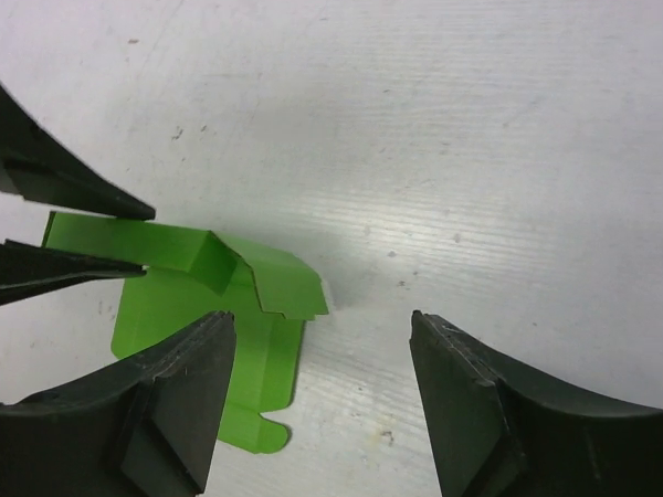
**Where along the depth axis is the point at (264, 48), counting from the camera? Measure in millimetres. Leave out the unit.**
313

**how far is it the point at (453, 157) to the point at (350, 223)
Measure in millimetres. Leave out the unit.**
71

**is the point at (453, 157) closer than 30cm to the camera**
yes

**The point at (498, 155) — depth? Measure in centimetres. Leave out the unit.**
23.9

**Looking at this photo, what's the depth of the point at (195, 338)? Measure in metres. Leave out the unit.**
0.113

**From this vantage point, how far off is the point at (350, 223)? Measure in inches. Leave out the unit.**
10.6

